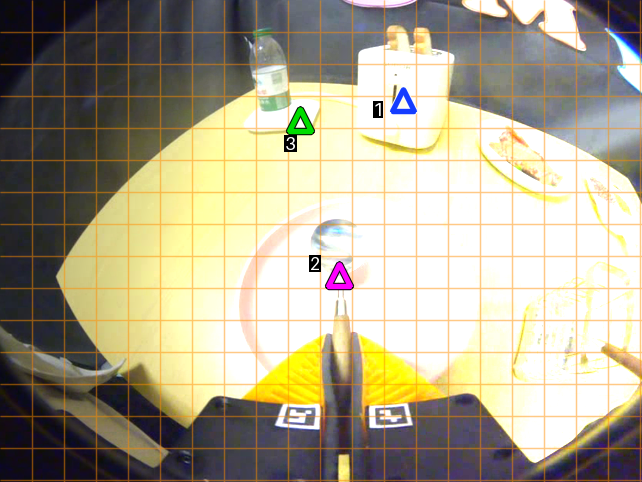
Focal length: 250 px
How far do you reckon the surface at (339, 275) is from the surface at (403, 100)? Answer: 0.273 m
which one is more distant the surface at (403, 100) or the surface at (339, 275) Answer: The surface at (403, 100)
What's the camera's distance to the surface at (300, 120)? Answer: 0.433 m
